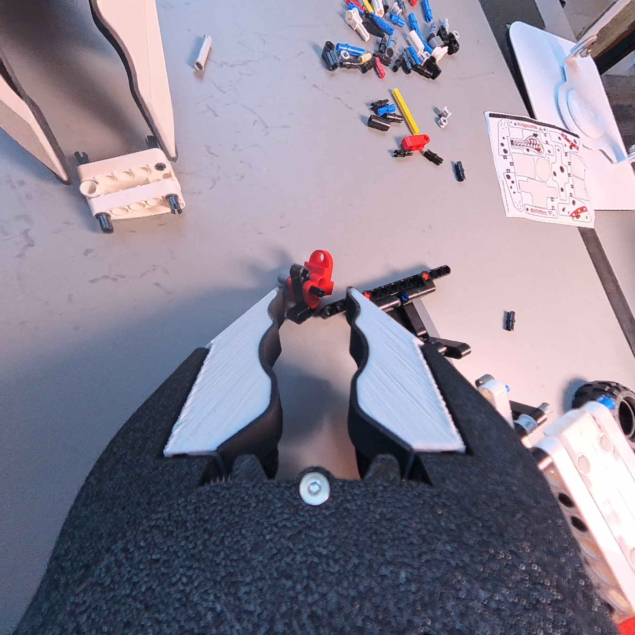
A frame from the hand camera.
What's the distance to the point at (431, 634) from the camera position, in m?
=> 0.037 meters
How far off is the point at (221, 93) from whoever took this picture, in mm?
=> 165 millimeters
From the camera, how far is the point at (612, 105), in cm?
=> 197.9 centimeters
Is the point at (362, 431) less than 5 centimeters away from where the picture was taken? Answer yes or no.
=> no
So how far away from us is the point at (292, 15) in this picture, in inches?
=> 7.7 inches
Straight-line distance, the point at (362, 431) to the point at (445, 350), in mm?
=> 100 millimeters
